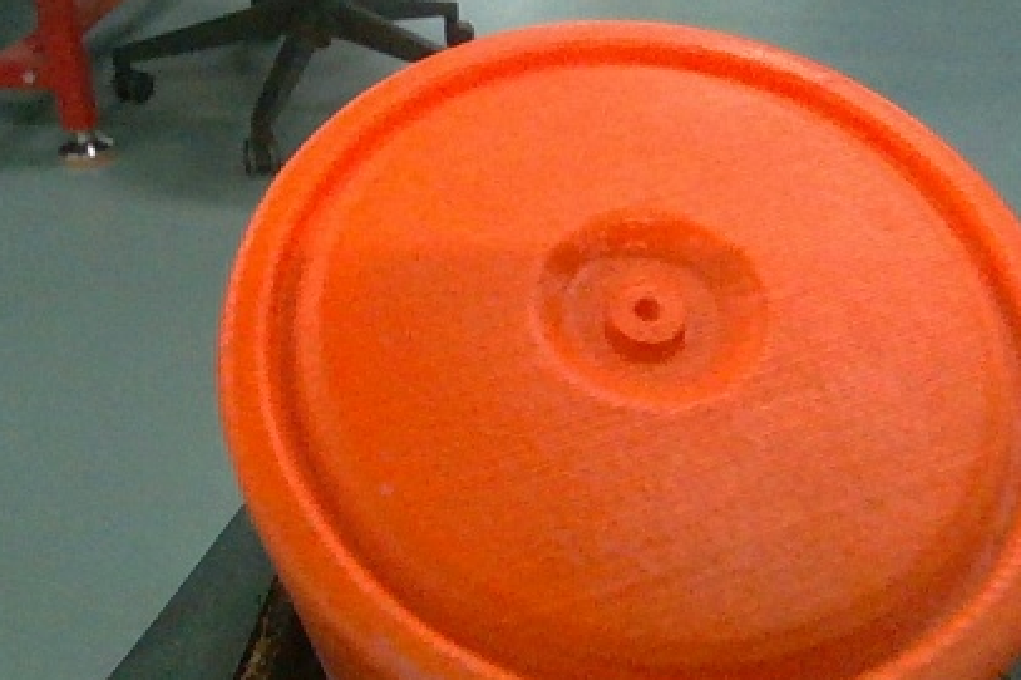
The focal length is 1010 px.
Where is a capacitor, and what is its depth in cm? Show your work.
Pixel: (661, 420)
Endpoints: (286, 593), (1019, 226)
Size in pixels = √((1019 - 286)² + (593 - 226)²) = 820 px
True size ≈ 5.1 cm
Depth = focal length · true size / size in pixels = 1010 · 5.1 / 820 = 6.3 cm
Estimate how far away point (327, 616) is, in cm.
5.8
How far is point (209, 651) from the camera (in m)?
0.068
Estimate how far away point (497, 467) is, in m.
0.060
